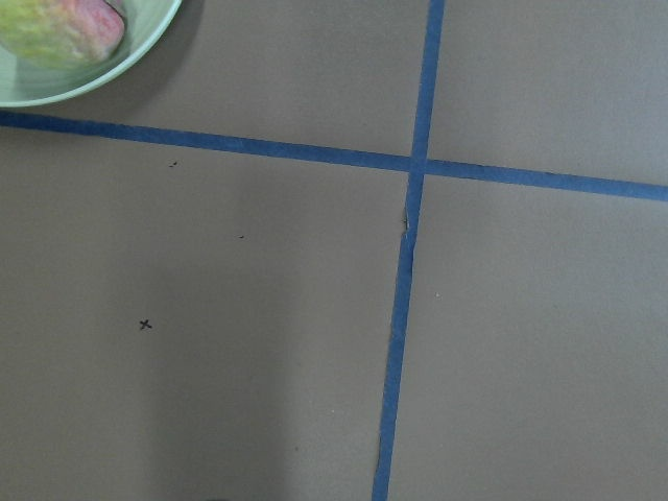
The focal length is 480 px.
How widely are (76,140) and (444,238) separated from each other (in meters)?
0.250

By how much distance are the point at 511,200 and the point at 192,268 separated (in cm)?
21.6

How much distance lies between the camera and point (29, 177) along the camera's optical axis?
31.6cm

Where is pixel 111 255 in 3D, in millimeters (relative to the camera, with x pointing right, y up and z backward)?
(-147, -4, -317)

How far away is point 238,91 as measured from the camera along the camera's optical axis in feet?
1.040

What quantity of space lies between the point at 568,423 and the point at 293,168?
24.9 cm

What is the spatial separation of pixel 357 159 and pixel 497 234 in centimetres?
10.5

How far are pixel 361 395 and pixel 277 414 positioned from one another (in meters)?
0.057

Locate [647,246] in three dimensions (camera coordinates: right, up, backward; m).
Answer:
(0.208, 0.001, -0.321)

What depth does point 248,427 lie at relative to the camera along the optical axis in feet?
1.048

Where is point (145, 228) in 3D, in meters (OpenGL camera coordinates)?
(-0.125, 0.014, -0.317)

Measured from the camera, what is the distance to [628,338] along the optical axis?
1.054 ft

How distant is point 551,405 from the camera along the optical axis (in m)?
0.321

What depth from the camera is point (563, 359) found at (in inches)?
12.63

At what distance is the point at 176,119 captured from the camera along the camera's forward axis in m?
0.317

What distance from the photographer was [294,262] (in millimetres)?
319

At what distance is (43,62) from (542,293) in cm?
33.4

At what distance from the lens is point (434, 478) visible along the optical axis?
0.320 meters
